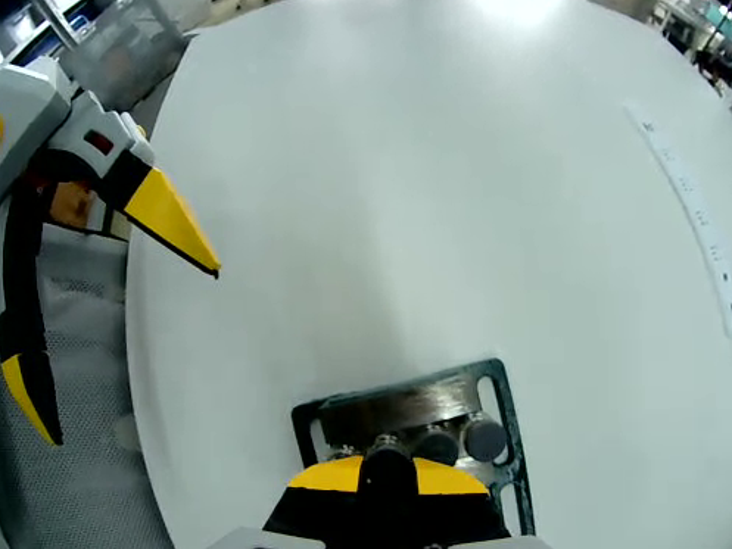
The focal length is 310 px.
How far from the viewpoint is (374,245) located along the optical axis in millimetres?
218

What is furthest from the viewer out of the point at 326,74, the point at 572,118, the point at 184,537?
the point at 326,74

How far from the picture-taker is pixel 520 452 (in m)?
0.155

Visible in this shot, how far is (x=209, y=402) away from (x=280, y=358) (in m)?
0.068

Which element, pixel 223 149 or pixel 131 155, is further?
pixel 223 149

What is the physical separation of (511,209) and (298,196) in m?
0.165

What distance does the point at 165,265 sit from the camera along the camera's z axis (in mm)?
238

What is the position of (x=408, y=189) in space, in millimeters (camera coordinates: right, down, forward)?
(32, -65, 230)

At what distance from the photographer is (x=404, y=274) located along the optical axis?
20.9cm

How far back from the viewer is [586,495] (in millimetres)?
140

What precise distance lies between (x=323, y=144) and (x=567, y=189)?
0.212 metres

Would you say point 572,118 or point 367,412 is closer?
point 367,412

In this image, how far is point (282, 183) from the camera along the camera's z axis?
0.809 ft

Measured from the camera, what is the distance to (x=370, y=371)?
0.191m

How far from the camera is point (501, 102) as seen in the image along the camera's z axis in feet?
0.839

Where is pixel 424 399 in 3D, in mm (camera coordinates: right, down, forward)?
(28, 60, 139)

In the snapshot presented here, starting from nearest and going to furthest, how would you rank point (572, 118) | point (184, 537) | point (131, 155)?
point (131, 155) < point (184, 537) < point (572, 118)

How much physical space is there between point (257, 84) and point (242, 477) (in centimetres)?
39.2

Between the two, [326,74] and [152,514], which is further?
[326,74]

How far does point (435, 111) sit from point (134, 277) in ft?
1.049

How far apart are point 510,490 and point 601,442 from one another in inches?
3.13

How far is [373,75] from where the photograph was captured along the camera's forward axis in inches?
11.15

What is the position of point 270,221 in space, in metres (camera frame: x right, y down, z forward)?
(-0.075, -0.043, 0.235)
